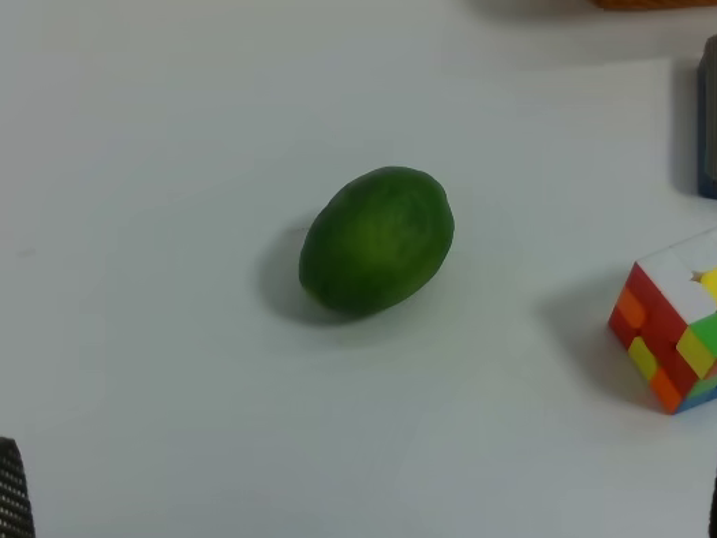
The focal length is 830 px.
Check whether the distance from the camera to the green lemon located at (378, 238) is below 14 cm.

No

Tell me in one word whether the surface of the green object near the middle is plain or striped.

Plain

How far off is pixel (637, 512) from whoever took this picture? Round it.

Around 31 cm

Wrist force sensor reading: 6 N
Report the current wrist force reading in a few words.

6 N

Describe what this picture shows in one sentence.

A green, oval fruit-like object lies on a white surface, with a multicoloured puzzle cube to its right and parts of other objects at the edges.

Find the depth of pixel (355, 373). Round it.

Around 34 cm

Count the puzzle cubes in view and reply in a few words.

One puzzle cube

